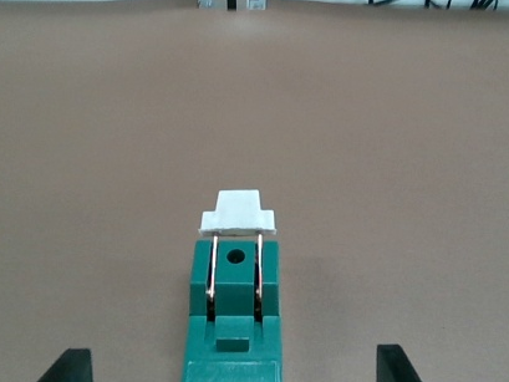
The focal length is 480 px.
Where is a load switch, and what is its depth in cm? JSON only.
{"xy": [233, 362], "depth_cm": 20.4}
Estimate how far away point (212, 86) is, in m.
0.433
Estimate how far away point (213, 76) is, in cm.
44.6
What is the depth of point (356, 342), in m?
0.246
